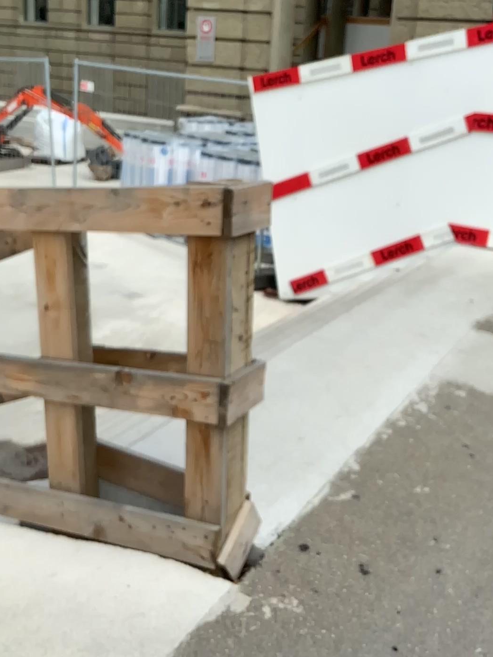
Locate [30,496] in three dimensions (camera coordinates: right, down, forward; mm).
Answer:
(-689, 534, 2512)

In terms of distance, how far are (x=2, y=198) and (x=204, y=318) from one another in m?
0.73

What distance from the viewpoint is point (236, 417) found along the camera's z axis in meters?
2.12

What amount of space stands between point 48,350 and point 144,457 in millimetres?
459

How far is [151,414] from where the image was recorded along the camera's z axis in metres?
2.26

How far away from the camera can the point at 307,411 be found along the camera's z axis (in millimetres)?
3220

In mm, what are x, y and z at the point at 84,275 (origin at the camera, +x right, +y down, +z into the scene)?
(-485, -158, 2304)

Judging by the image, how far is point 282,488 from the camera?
2.64 metres

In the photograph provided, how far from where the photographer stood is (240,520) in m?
2.26

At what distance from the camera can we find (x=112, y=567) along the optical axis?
226 centimetres

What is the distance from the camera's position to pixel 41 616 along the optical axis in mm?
2058

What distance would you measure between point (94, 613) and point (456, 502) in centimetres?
126

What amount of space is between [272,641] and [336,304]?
2809mm

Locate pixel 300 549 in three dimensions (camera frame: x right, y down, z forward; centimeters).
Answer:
(16, 67, 234)

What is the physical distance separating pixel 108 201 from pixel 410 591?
4.51 ft

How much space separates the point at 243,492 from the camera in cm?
228

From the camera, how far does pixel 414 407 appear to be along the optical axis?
334cm

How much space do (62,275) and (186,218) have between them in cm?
52
